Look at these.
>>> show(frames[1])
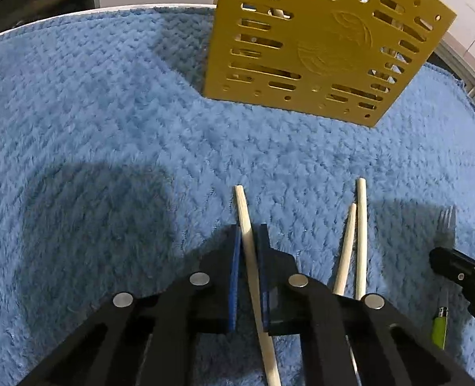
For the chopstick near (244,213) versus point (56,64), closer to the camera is the chopstick near (244,213).
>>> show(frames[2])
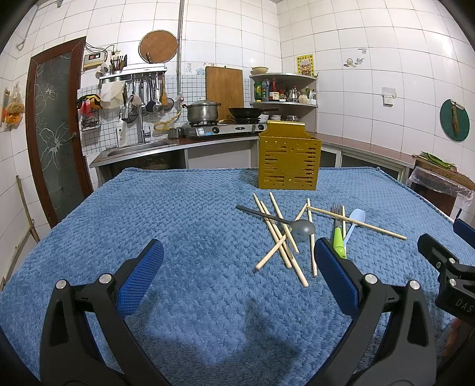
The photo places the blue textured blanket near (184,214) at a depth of 13.6 inches.
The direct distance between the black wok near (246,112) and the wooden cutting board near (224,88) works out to 18.0 inches.
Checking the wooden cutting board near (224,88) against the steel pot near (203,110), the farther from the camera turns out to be the wooden cutting board.
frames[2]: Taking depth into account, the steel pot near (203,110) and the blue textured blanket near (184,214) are 44.8 inches apart.
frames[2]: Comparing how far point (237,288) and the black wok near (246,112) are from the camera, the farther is the black wok near (246,112).
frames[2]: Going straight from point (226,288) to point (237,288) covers 0.5 inches.
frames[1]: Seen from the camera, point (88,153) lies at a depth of 5.2 inches.
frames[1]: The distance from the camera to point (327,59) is 5.3 inches.
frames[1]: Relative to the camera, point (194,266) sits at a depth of 4.7 inches.
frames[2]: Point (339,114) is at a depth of 62.0 inches.
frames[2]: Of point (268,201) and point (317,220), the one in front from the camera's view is point (317,220).
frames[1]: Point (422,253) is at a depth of 5.7 inches.
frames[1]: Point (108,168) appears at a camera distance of 5.1 inches.
